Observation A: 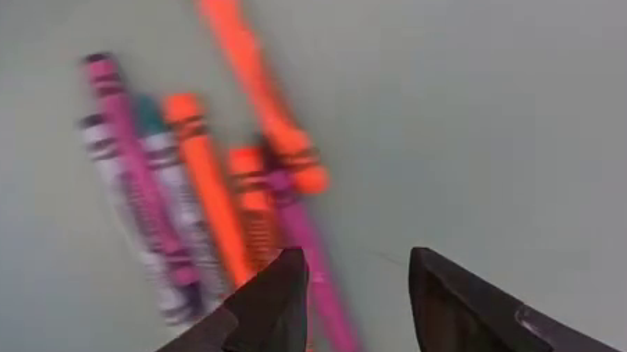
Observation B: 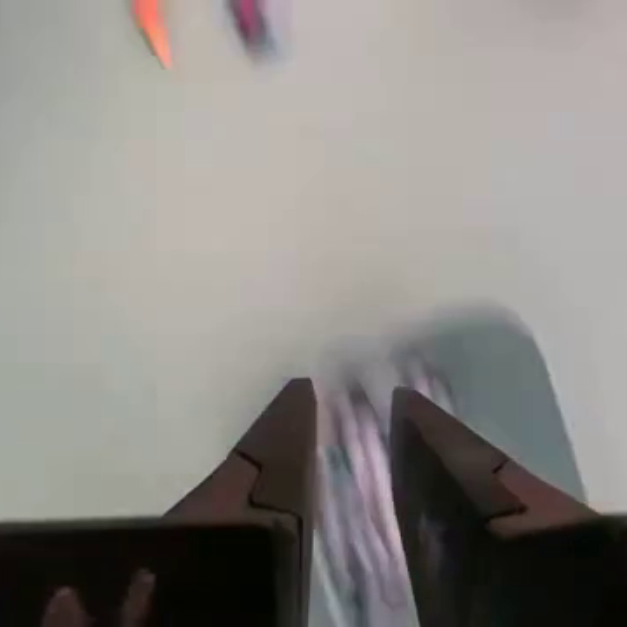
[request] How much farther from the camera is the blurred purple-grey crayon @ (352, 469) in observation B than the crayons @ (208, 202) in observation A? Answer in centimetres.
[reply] 10.2 centimeters
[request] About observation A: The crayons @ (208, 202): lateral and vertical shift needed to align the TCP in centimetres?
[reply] 4.2 centimeters to the left / 0.7 centimeters up
